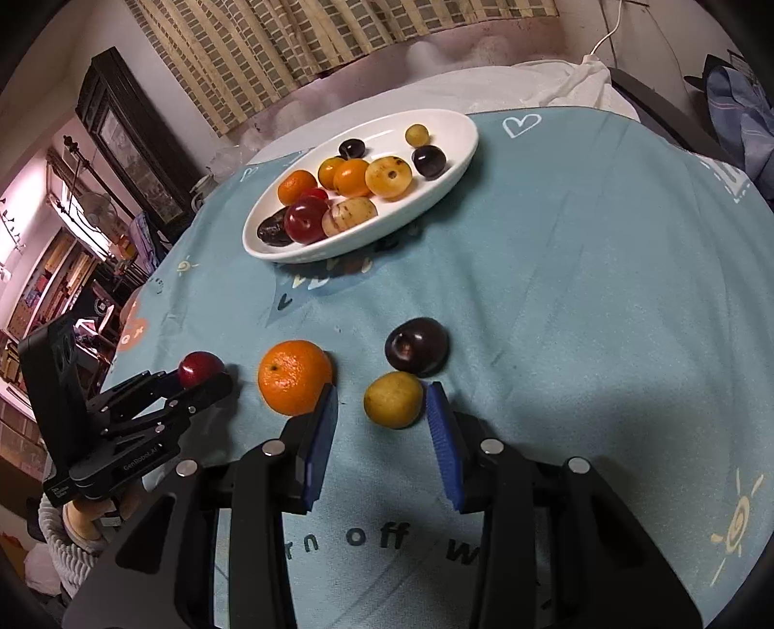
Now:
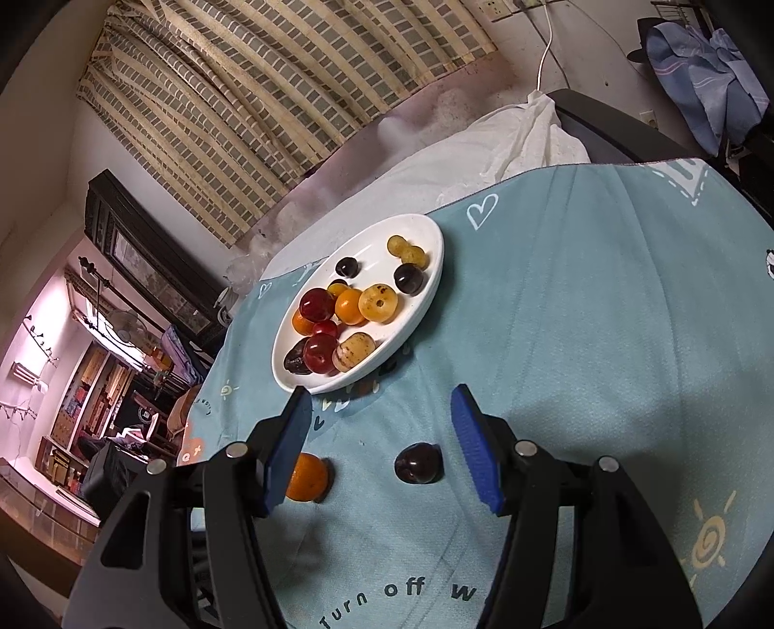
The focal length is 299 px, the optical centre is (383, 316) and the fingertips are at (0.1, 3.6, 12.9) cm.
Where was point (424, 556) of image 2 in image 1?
[412, 493]
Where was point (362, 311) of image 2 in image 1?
[368, 180]
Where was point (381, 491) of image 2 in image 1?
[358, 394]
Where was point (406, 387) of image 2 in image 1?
[407, 270]
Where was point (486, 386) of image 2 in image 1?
[519, 282]
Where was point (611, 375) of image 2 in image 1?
[673, 302]
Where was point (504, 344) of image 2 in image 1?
[545, 241]
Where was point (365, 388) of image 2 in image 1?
[352, 265]
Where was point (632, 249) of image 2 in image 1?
[686, 205]
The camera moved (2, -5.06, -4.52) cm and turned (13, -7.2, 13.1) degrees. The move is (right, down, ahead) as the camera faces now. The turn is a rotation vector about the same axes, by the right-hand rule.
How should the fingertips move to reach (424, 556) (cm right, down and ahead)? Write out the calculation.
Match in image 1: (412, 493)
Lens distortion: large, but it has little effect on this depth
Corrected for the turn = (412, 493) rotated by (-13, 7.2, -13.1) degrees = (517, 589)
Disparity in x = 517 - 424 = 93 px
Pixels from centre = 517 - 383 = 134 px
Depth = (focal length * move right - pixels from centre * move ahead) / disparity = (299 * 2 - 134 * (-4.52)) / 93 = (598 - (-605.68)) / 93 = 1203.68 / 93 = 12.9 cm
Right of the camera: about 2.4 cm
Down from the camera: about 13.8 cm
From the fingertips = (right, down, depth) - fingertips = (2.4, 13.8, 12.9) - (0.1, 3.6, 12.9) = (2.3, 10.2, 0.0) cm
Between the fingers? no
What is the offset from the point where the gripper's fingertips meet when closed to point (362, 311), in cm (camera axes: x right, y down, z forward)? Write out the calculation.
Match in image 1: (368, 180)
Lens distortion: too large to triangulate
Depth: about 29.3 cm
Right of the camera = (x - centre x) * depth / focal length = (362 - 383) * 29.3 / 299 = -2.1 cm
Down from the camera = (y - centre y) * depth / focal length = (311 - 316) * 29.3 / 299 = -0.5 cm
From the fingertips = (right, down, depth) - fingertips = (-2.1, -0.5, 29.3) - (0.1, 3.6, 12.9) = (-2.2, -4.1, 16.4) cm
Between the fingers? no
